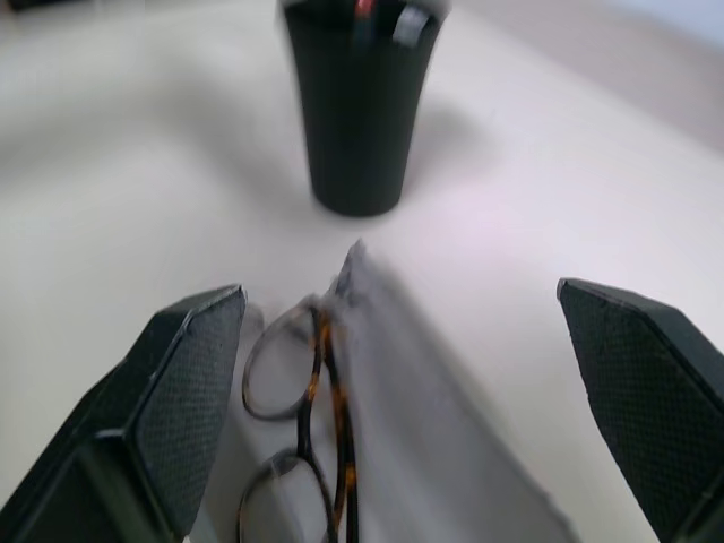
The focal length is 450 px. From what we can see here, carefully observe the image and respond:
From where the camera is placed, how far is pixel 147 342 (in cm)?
6.8

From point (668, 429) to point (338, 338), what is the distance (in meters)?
0.166

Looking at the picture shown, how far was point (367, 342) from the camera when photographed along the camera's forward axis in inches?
8.68

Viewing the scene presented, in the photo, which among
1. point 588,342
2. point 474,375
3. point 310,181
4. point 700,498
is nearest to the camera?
point 700,498

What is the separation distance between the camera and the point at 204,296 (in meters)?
0.088

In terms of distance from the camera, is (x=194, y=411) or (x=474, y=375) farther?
(x=474, y=375)

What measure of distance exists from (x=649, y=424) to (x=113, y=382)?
0.081m

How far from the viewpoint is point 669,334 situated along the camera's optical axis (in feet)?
0.225

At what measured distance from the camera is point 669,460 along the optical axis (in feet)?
0.214

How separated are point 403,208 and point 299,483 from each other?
176 millimetres

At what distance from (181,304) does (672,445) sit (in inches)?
3.20

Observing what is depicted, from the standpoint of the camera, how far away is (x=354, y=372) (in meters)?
0.211

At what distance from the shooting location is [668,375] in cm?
6.6

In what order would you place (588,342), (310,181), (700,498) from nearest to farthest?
(700,498) < (588,342) < (310,181)

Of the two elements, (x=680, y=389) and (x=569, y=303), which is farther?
(x=569, y=303)

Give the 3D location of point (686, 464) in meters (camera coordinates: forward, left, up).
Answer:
(0.062, -0.046, -0.027)

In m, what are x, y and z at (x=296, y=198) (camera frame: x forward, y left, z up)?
(0.295, 0.039, 0.048)

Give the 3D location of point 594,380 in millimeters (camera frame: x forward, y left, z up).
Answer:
(86, -46, -21)

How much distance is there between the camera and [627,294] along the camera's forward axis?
0.275ft

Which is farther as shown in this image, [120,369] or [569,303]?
[569,303]

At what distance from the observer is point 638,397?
0.072 meters

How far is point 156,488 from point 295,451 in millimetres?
135
